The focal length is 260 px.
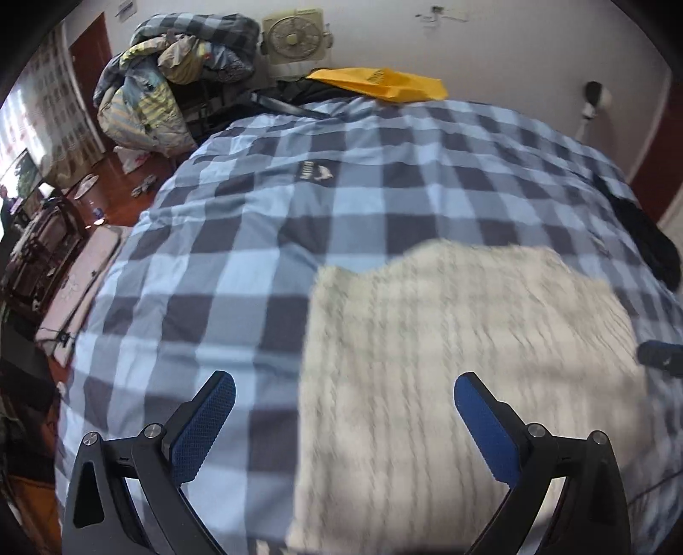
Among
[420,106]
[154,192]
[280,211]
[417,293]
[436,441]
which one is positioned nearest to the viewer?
[436,441]

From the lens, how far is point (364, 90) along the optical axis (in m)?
0.561

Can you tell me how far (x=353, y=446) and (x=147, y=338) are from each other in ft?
0.979

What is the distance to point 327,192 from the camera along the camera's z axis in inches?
15.89

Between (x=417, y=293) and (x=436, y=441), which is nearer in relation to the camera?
(x=436, y=441)

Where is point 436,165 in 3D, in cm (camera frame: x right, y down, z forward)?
(17.3, -24.8, 43.8)

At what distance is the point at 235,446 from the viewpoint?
0.220m

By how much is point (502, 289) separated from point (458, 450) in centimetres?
18.2

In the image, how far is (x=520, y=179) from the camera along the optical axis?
1.444 feet

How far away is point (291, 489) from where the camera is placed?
19.8cm

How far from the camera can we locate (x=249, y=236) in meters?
0.360

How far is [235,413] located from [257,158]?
0.467 metres

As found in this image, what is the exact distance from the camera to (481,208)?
0.383 m

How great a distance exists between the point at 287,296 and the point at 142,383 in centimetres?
23.0

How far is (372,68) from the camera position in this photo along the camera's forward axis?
0.656 m

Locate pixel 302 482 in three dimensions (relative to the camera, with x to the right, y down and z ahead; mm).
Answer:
(-35, 148, 167)

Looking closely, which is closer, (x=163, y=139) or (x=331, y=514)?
(x=331, y=514)

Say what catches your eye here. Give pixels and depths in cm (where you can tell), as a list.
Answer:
- black garment [648,239]
- yellow bag [384,83]: 53.5 cm
- blue checked bed cover [239,265]: 33.6 cm
- fan [295,39]
